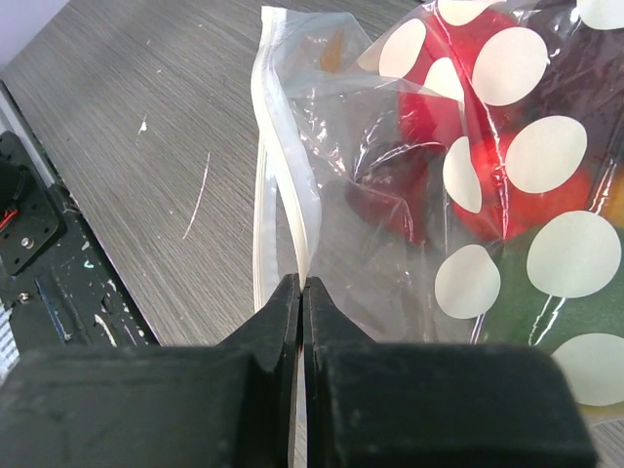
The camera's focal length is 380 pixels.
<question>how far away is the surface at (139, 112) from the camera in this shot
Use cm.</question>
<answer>38.7</answer>
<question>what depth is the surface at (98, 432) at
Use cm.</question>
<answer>3.0</answer>
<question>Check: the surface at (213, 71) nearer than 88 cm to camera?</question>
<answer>yep</answer>
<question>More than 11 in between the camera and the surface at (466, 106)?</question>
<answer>nope</answer>
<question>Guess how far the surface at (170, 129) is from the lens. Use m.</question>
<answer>0.361</answer>
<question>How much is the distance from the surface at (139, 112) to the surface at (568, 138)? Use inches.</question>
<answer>14.7</answer>
